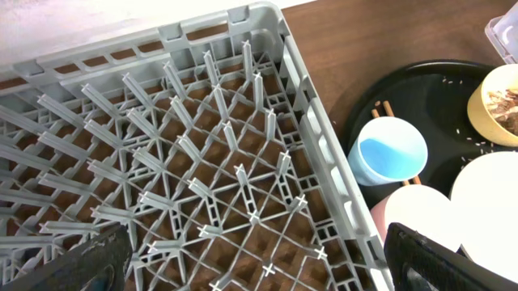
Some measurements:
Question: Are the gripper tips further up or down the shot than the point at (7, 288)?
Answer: up

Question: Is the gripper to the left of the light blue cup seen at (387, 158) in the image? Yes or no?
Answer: yes

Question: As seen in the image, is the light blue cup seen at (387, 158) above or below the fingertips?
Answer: above

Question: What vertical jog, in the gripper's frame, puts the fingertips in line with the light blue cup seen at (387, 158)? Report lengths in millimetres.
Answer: 94 down

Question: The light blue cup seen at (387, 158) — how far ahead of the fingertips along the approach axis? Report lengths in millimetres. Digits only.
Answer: 234

